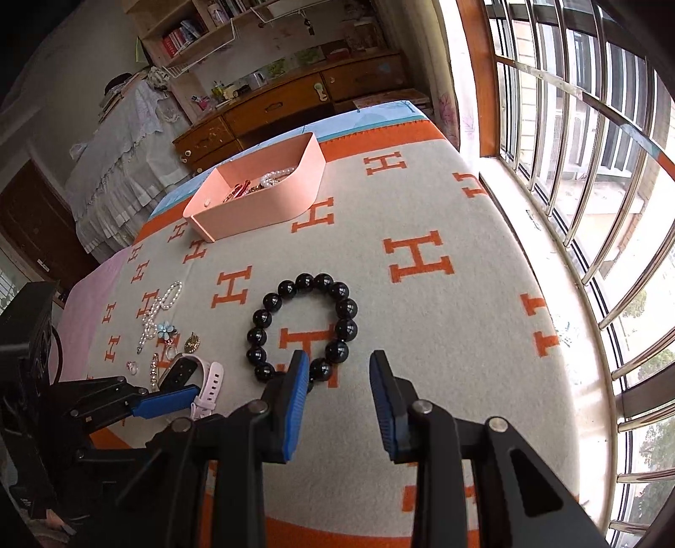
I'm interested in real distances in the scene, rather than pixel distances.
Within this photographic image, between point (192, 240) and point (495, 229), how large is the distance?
1.234 feet

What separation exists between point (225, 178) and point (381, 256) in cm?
31.1

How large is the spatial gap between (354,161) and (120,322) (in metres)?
0.426

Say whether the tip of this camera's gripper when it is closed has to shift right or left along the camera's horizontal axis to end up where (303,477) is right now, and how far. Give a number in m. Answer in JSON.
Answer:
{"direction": "left", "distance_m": 0.023}

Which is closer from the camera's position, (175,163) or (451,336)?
(451,336)

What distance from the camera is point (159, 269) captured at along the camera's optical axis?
32.8 cm

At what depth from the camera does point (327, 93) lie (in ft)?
2.787

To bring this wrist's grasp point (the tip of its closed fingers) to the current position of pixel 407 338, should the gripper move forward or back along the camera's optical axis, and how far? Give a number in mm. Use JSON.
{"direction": "forward", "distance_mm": 28}

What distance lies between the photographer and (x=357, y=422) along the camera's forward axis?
0.138 metres

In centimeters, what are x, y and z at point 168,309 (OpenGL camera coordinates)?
(-20.6, -2.3, -26.3)

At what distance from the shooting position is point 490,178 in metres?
0.697

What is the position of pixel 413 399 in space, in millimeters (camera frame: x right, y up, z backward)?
(26, -38, -82)

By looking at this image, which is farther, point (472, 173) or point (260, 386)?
point (472, 173)

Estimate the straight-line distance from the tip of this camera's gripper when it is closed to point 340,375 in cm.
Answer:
3.4

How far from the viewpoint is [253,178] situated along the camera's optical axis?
359 mm

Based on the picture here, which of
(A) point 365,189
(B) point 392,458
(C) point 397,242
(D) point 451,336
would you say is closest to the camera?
(B) point 392,458

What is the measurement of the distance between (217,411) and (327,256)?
0.157 m

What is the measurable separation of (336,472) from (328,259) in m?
0.162

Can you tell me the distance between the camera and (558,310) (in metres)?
0.419

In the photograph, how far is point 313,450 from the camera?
5.34 inches

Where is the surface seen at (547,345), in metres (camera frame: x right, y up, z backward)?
(0.130, -0.034, -0.119)

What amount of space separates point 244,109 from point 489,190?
106.2cm

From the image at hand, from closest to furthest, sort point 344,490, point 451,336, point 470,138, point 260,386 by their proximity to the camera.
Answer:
point 344,490
point 451,336
point 260,386
point 470,138

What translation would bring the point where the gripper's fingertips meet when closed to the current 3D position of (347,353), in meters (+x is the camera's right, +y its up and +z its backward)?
(0.005, -0.003, -0.027)

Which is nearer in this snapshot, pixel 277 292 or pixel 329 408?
pixel 329 408

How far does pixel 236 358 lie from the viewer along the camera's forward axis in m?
0.191

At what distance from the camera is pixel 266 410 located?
0.241 ft
